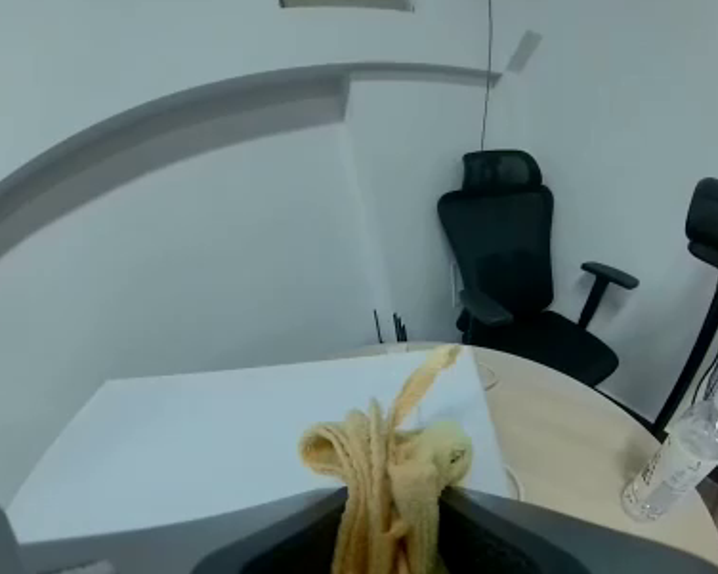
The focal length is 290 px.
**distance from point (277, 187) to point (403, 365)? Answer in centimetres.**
95.4 centimetres

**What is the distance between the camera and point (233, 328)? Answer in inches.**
41.9 inches

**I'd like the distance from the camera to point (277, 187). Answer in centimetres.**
101.8 centimetres

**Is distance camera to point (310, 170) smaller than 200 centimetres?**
yep

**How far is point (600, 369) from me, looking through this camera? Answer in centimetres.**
78.7 centimetres

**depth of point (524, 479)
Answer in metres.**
0.307 metres

